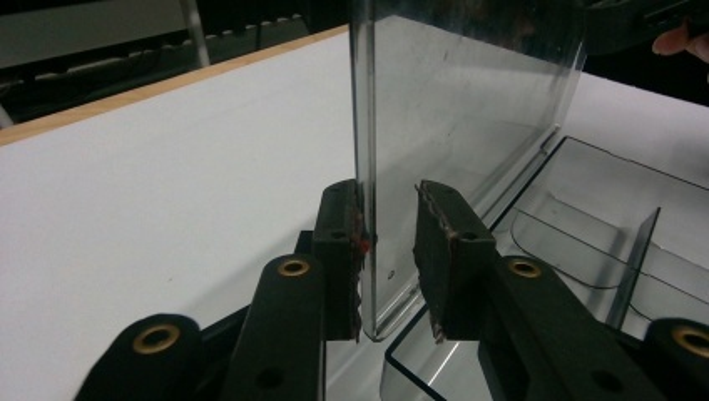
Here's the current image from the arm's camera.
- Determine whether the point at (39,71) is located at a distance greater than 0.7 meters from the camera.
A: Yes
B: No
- A
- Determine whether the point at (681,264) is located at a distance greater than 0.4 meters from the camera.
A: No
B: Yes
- A
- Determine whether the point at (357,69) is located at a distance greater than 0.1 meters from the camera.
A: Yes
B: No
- B
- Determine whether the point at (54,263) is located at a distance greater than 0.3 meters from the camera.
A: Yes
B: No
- B
